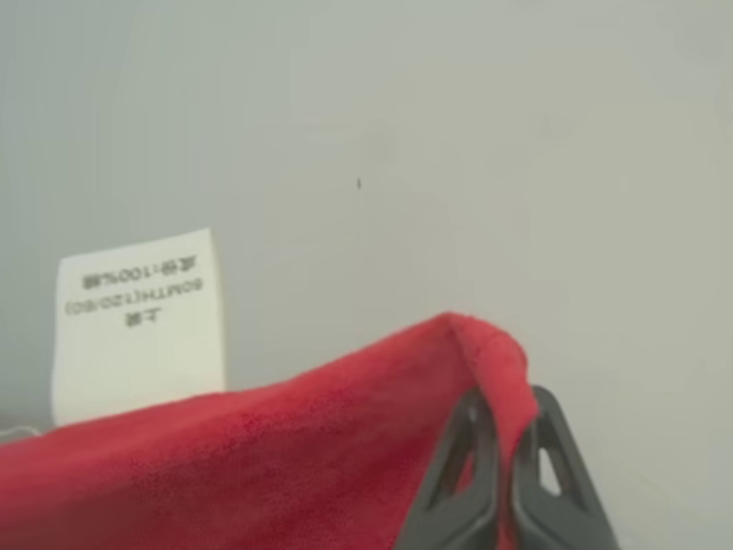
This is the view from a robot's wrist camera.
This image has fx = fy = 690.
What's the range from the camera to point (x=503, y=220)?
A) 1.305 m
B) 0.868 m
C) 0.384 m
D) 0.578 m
D)
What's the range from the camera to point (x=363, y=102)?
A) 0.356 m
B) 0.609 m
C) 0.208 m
B)
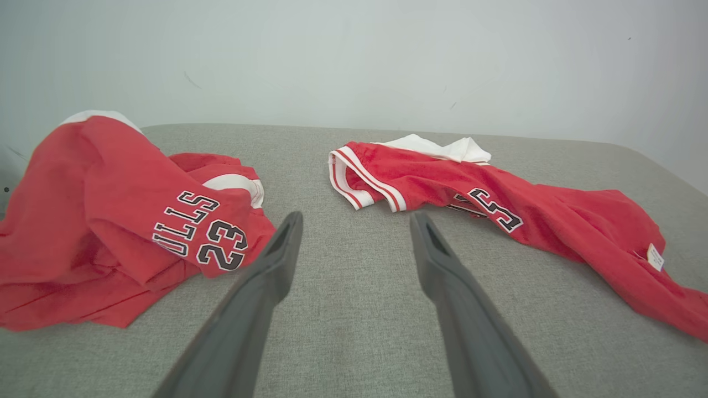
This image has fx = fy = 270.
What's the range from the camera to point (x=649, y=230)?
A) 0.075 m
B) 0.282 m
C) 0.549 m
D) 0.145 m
B)
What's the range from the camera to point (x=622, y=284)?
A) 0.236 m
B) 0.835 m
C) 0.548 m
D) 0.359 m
A)
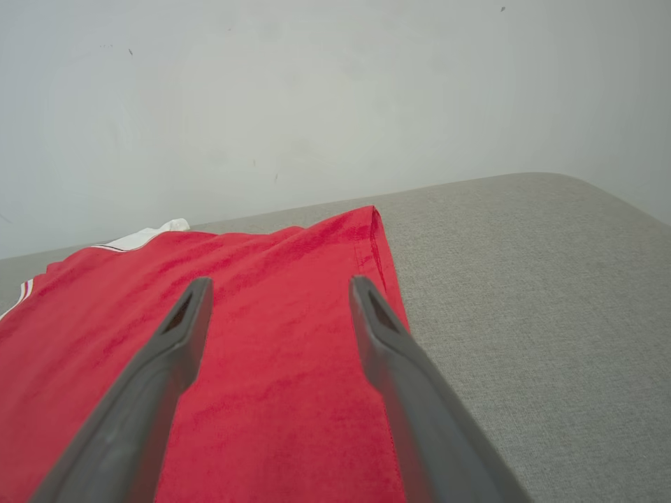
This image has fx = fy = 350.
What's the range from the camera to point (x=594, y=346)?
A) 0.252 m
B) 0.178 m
A)
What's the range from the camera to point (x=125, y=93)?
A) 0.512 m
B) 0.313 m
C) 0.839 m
A)
